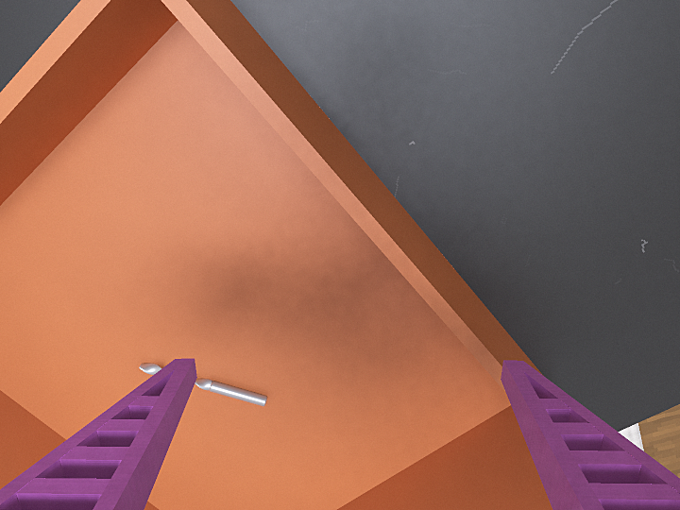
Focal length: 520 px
<question>How far should you strafe to line up with the drill bit?</question>
<answer>6.6 cm to the left</answer>
<question>In your own frame, how far and which ways do you need to move to touch point (288, 116)?</question>
<answer>1.7 cm to the left, 5.7 cm up, 4.0 cm forward</answer>
<question>Figure out whether the bin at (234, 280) lies left or right of the hand.</question>
<answer>Left</answer>
<question>How far across, left or right, is point (77, 221) from the jaws?</question>
<answer>12.1 cm to the left</answer>
<question>How far to the left or right of where the gripper is pointing is point (219, 436)?</question>
<answer>6.9 cm to the left</answer>
